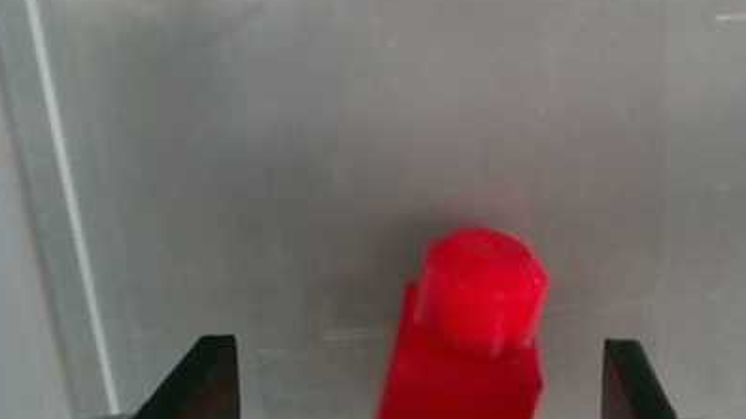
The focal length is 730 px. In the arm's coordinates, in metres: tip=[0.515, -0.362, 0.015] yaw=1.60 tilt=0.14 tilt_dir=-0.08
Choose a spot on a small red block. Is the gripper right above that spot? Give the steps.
Small red block: at (456, 408)
Spot straight below the gripper: (418, 392)
Error right in the picture ~ 0.009 m
Error up in the picture ~ 0.009 m, ignoring height (the point only appears below the landing spot because of the viewpoint)
Picture right, in the arm's axes = (cos(yaw), sin(yaw)) = (cos(1.60), sin(1.60)) = (-0.029, 1.000)
Picture up, in the arm's axes = (-sin(yaw), cos(yaw)) = (-1.000, -0.029)
Move = error right * picture right + error up * picture up = 0.009 * (-0.029, 1.000) + 0.009 * (-1.000, -0.029) = (-0.009, 0.009) m
Goal = tip + move = (0.515, -0.362) + (-0.009, 0.009) = (0.506, -0.353) m
Length of the move = sqrt((-0.009)**2 + 0.009**2) = 0.013 m
Lined up (within 0.02 m)? 0.013 < 0.02, so yes
